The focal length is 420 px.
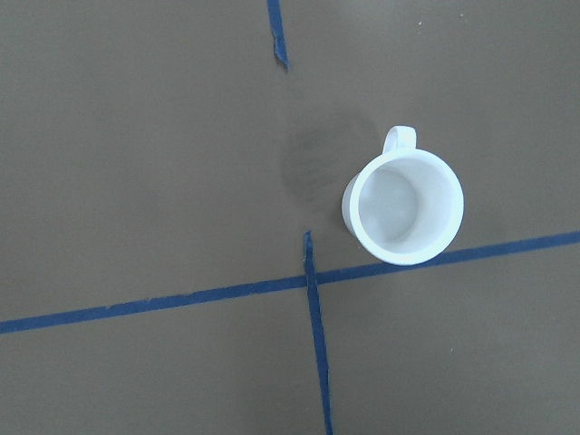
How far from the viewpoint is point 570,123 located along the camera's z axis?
0.357m

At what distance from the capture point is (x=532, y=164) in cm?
35.7

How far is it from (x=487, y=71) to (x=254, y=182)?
8.55 inches

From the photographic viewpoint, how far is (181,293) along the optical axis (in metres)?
0.349

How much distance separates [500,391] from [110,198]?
369mm

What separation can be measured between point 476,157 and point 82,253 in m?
0.338

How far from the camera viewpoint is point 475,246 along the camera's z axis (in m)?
0.357

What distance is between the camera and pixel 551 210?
1.177 feet

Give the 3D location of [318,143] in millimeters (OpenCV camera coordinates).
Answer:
(24, -63, 349)

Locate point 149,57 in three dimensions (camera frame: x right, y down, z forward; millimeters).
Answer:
(-114, -132, 342)

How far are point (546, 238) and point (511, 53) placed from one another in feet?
0.524

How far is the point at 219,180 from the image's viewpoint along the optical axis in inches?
13.67

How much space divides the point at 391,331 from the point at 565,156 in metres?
0.211

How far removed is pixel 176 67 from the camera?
1.126 ft

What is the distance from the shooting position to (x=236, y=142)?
1.138ft

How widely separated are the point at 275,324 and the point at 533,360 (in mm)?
224

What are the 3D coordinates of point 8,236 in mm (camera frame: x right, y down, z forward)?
(-230, 14, 343)

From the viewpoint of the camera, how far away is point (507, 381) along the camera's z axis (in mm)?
361
